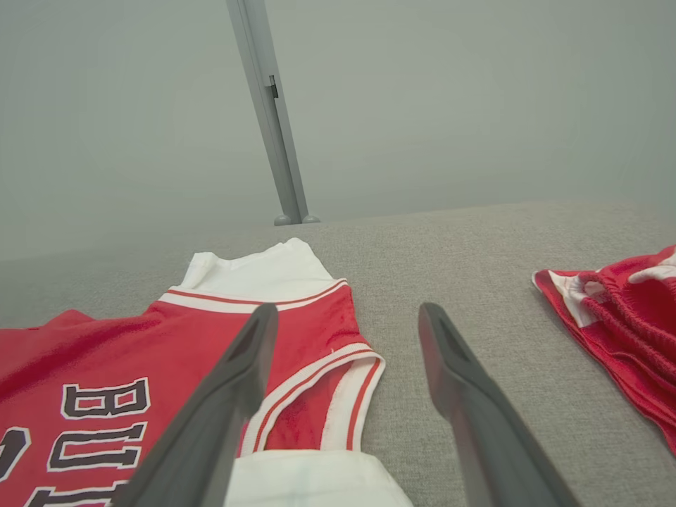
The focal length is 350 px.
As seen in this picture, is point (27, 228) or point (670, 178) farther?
point (27, 228)

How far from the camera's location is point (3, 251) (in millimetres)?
871

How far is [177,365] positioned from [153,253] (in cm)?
22.7

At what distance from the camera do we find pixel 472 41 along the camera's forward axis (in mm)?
565

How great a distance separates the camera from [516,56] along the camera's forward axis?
22.47 inches

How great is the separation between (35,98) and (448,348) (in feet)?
2.966

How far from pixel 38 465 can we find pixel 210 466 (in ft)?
0.679

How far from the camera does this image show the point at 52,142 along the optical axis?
715 mm

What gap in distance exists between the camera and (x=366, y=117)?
63.9 cm

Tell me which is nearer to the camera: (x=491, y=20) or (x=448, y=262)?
(x=448, y=262)

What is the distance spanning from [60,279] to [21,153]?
0.552 m

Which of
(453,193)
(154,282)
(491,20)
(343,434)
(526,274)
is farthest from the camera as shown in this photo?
(453,193)

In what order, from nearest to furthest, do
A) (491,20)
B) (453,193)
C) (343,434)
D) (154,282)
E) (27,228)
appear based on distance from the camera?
(343,434) → (154,282) → (491,20) → (453,193) → (27,228)

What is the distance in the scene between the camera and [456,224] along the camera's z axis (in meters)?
0.375

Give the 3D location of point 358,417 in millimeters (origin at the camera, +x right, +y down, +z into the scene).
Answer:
(10, 86, 175)

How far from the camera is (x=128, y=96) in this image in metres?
0.661

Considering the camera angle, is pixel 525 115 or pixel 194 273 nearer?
pixel 194 273

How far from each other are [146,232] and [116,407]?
69.2 centimetres

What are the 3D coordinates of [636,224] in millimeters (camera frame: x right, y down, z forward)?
(291, -28, 333)

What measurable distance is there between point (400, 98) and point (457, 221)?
0.328 meters

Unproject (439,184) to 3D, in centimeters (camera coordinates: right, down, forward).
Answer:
(19.6, -13.4, 69.1)

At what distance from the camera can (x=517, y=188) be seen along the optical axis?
0.680m

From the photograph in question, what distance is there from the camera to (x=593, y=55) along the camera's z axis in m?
0.558
